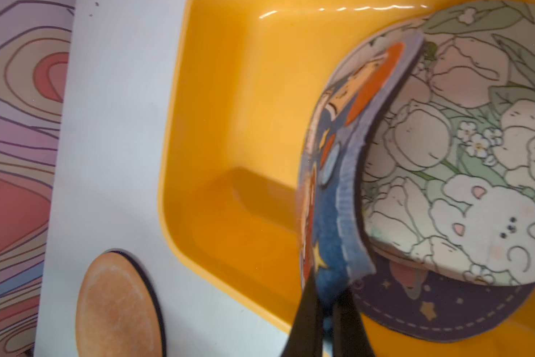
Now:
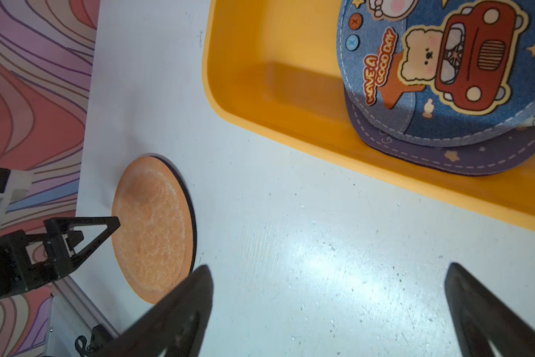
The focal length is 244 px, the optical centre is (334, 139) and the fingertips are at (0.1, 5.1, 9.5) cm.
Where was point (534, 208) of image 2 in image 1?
out of view
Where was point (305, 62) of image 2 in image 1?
[271, 172]
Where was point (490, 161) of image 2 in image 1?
[468, 319]
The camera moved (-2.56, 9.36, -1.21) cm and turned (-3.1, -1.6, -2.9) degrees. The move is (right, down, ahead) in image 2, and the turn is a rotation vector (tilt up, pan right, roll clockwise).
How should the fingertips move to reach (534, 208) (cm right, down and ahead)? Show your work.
Match in image 1: out of view, so can't triangulate
Estimated depth ≈ 13.6 cm
Right of the camera ≈ 11.3 cm
Down from the camera ≈ 3.6 cm
Offset = (right, down, depth) − fingertips = (11.3, 3.6, 13.6) − (0.1, 5.1, 9.5) = (11.2, -1.5, 4.1) cm
Between the fingers? no
